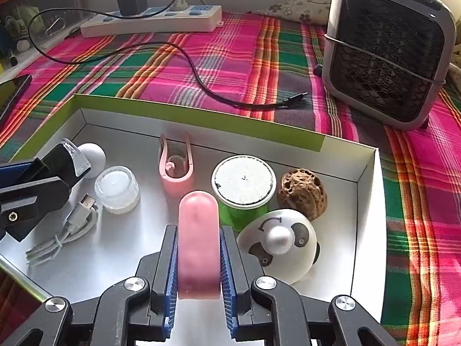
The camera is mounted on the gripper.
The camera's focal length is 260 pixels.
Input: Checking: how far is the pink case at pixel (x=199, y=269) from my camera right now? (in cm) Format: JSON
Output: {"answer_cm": 10}
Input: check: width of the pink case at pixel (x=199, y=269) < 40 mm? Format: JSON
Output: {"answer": true}
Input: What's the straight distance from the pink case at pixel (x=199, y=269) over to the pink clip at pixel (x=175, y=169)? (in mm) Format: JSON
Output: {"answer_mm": 80}
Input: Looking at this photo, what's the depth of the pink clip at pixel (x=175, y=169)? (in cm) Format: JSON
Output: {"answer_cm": 17}
